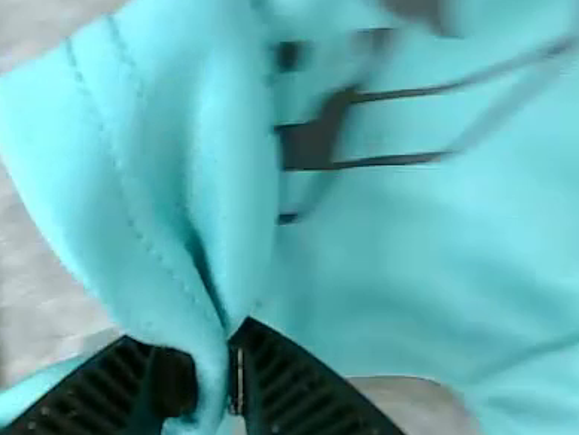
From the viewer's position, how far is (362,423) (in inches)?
3.86

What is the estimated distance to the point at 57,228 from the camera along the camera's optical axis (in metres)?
0.11

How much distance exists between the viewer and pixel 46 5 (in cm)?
19.0

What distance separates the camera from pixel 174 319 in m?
0.12

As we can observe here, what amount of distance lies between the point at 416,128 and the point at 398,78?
0.01 m

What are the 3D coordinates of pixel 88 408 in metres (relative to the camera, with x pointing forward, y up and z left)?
(0.099, -0.028, 0.030)

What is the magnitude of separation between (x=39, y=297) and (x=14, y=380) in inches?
1.37

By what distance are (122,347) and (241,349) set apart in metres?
0.02

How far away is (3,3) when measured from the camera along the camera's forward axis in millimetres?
189

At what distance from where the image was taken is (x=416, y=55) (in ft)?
0.56

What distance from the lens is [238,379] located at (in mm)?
122

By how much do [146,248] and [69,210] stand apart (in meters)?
0.01

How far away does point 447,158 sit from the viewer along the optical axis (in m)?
0.18

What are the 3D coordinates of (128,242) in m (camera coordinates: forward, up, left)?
(0.117, -0.004, 0.028)

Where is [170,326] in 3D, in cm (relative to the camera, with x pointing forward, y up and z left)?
(11.8, -1.9, 2.1)

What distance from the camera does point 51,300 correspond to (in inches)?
8.73
